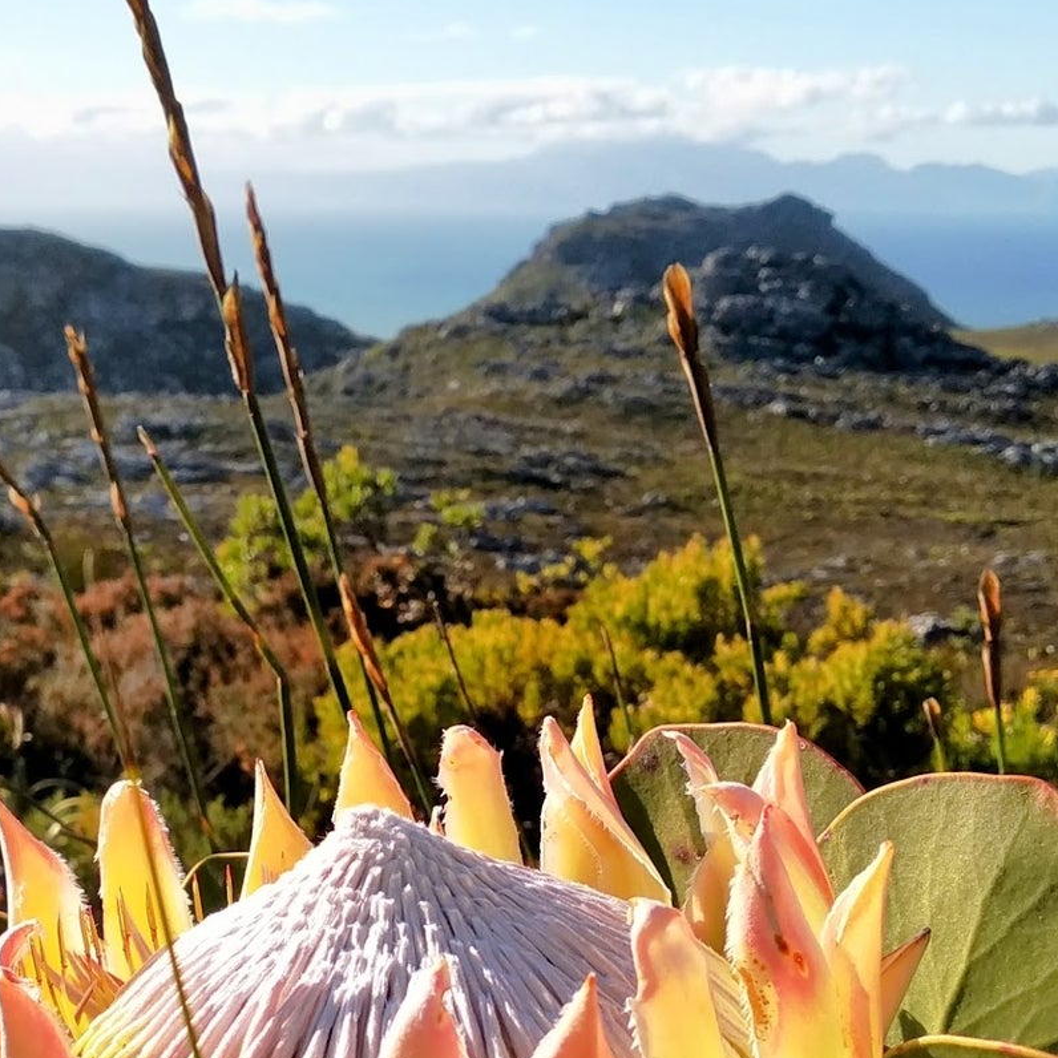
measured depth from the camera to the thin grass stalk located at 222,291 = 52.6 centimetres
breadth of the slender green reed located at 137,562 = 0.3 centimetres
